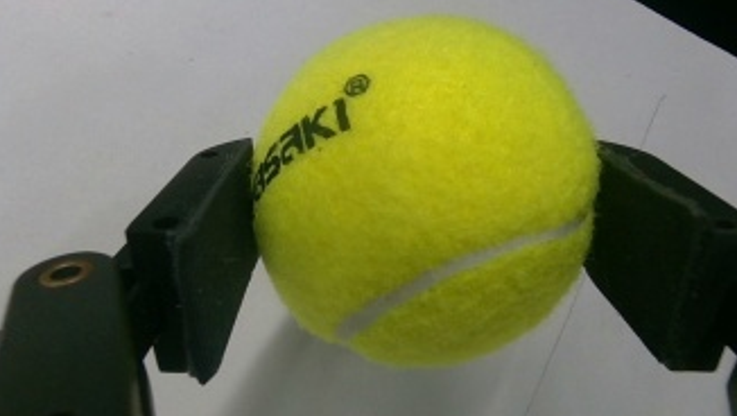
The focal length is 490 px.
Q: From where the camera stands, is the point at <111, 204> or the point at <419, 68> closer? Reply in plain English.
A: That's the point at <419, 68>.
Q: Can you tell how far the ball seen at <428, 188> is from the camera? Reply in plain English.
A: Maybe 62 mm.
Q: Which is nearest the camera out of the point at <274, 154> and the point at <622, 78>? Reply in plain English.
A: The point at <274, 154> is in front.
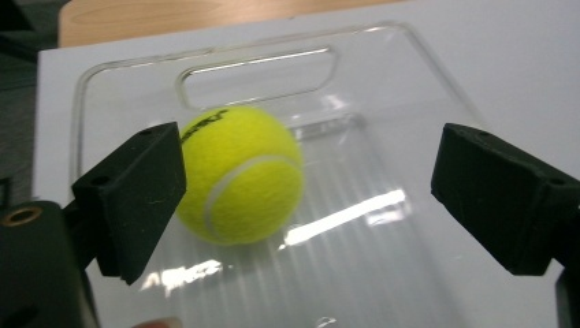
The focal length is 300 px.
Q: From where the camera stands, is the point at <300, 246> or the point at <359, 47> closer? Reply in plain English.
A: That's the point at <300, 246>.
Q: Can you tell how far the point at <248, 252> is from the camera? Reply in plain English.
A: Maybe 164 mm.
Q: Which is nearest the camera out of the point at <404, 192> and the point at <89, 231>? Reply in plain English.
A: The point at <89, 231> is in front.
